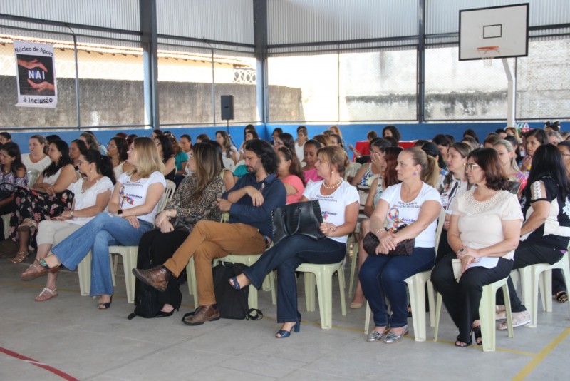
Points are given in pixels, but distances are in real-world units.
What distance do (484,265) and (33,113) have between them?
32.1 feet

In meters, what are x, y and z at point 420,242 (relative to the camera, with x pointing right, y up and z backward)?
(0.82, -0.31, -4.06)

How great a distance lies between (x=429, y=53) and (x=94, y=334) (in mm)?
11999

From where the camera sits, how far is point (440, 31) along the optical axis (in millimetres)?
14547

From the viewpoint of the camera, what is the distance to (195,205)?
4.85 metres

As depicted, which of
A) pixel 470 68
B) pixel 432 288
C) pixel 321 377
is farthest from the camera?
pixel 470 68

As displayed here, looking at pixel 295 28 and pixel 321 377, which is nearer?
pixel 321 377

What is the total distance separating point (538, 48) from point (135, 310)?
1154cm

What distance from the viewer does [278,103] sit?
16969 millimetres

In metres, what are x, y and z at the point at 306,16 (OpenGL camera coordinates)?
(0.52, 4.19, -16.17)

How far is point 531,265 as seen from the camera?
4.25 metres

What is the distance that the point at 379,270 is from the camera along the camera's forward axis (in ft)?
13.1

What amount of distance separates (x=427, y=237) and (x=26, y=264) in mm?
4043

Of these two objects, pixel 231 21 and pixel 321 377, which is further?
pixel 231 21

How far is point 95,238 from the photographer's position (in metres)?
4.89

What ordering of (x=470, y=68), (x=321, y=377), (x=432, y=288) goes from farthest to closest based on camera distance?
(x=470, y=68) > (x=432, y=288) > (x=321, y=377)

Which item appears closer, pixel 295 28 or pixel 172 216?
pixel 172 216

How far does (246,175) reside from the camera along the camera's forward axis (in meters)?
4.85

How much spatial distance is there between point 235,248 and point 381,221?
3.45 feet

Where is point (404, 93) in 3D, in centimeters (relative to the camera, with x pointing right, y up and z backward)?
(269, 219, -1512)

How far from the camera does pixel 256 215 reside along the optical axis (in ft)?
15.0

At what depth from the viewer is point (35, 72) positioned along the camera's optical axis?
11.6 m

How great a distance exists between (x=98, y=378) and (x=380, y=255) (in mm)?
1766
